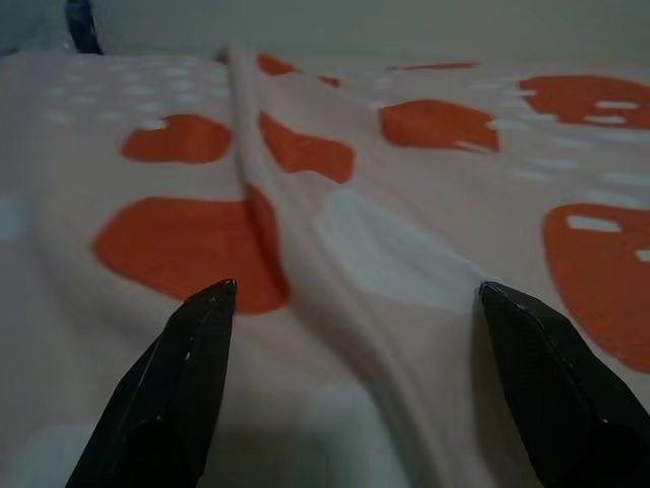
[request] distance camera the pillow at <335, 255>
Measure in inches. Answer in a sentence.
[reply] Along the camera's viewing axis, the pillow at <335, 255> is 4.9 in out.
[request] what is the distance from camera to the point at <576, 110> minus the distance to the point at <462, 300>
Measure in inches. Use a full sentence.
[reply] The depth of the point at <576, 110> minus the depth of the point at <462, 300> comes out to 3.7 in.
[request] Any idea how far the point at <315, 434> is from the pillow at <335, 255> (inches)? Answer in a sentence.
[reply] The actual distance between the point at <315, 434> and the pillow at <335, 255> is close to 2.0 in.
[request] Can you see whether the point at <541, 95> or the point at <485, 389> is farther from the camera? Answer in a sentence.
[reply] In this photo, of the point at <541, 95> and the point at <485, 389>, the more distant one is the point at <541, 95>.
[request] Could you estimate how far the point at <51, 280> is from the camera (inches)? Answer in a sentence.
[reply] In camera coordinates, the point at <51, 280> has a depth of 4.7 in.
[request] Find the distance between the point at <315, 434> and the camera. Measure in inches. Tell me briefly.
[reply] The point at <315, 434> is at a depth of 3.6 in.
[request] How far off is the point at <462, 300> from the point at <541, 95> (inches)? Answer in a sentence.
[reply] The estimated distance from the point at <462, 300> to the point at <541, 95> is 6.6 in.
